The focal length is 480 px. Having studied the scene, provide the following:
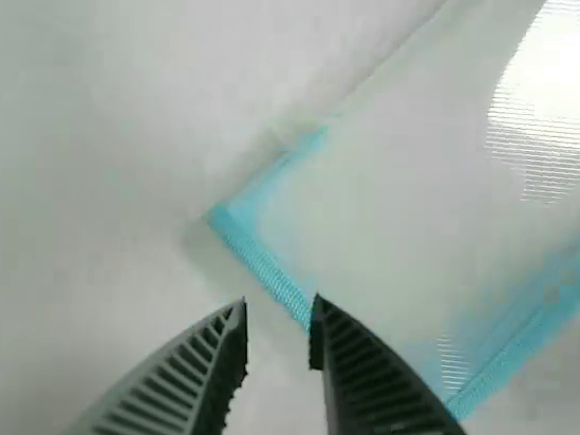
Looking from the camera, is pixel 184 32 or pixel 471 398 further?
pixel 184 32

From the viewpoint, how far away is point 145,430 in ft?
0.27

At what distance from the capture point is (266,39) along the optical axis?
0.769 ft

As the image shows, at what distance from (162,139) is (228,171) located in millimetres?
38

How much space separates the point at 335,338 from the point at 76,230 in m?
0.17

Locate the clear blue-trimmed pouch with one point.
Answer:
(431, 208)

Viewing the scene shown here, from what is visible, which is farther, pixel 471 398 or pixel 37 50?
pixel 37 50

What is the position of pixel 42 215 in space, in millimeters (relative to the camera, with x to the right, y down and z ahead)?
(-122, -1, 233)

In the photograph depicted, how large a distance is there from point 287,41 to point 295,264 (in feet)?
0.36

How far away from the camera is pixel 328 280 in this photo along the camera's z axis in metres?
0.21

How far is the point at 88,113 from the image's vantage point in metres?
0.24

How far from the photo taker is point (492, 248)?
0.693 feet

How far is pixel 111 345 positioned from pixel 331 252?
0.11 meters

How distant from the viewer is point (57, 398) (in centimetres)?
22.0

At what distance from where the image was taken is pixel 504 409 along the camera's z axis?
20.2 cm

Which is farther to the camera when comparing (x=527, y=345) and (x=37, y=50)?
(x=37, y=50)

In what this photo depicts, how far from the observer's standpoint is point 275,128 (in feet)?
0.75

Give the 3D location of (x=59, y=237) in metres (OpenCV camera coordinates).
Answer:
(-0.113, 0.010, 0.231)
